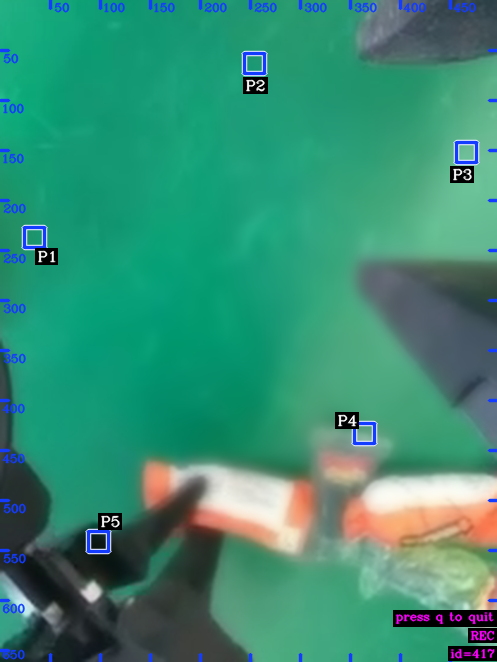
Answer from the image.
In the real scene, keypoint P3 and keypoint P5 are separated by 21 centimeters, point to point.
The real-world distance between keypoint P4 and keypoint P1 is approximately 17 centimeters.
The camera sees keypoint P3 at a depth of 31 centimeters.
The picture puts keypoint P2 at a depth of 31 centimeters.
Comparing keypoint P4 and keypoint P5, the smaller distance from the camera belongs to keypoint P5.
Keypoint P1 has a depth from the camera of 35 centimeters.
